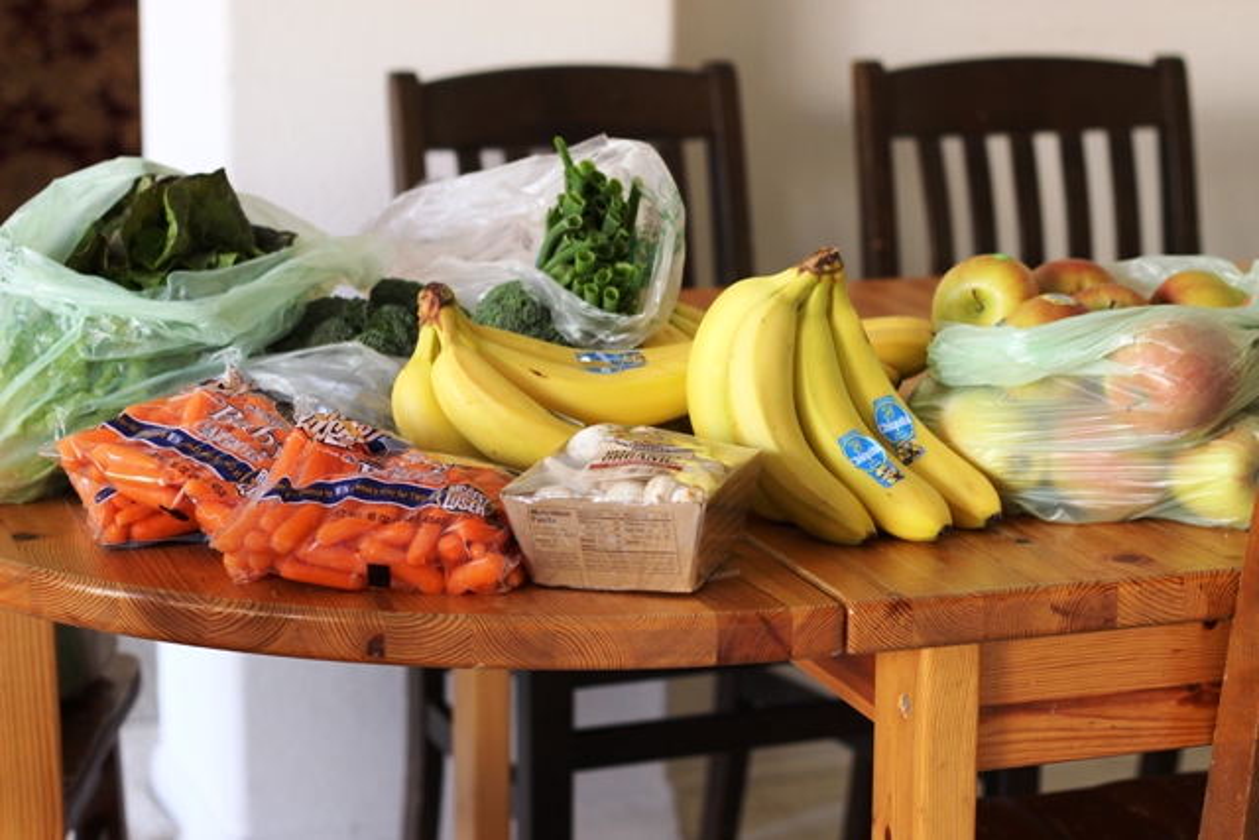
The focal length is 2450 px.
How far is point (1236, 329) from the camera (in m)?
1.699
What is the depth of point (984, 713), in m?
1.618
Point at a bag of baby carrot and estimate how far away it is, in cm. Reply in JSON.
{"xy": [372, 516], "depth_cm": 155.1}
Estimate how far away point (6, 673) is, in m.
1.721
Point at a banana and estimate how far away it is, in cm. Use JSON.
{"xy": [781, 421], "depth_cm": 165.2}
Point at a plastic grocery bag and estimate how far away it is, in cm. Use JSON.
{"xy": [516, 227], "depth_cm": 203.3}
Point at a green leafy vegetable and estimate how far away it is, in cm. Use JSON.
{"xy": [172, 233], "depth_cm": 179.4}
